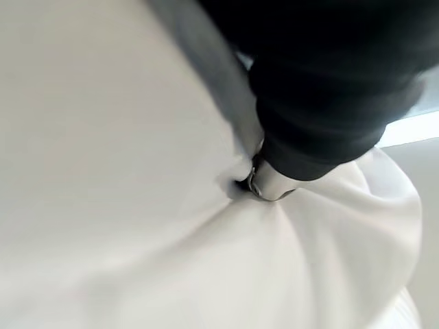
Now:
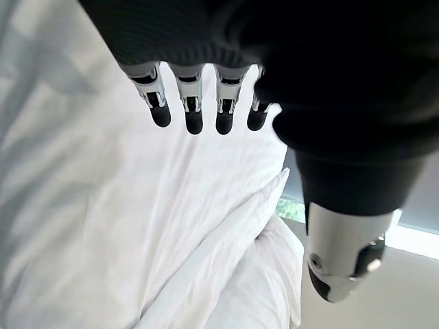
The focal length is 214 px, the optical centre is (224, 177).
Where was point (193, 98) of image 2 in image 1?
moved
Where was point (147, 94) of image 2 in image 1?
moved
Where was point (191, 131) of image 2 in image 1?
moved
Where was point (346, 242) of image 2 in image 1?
moved
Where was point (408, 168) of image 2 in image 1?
on the gripper
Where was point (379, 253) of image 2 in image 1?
on the gripper
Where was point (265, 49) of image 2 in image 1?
on the gripper
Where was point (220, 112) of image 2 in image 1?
moved
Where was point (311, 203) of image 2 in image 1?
on the gripper
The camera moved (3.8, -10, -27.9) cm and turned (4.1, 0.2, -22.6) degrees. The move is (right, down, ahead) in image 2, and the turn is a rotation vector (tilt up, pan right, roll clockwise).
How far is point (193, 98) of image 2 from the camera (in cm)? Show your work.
In image 1: it moved, so can't triangulate
Depth ≈ 15.7 cm
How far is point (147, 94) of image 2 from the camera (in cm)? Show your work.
In image 1: it moved, so can't triangulate
Depth ≈ 13.9 cm
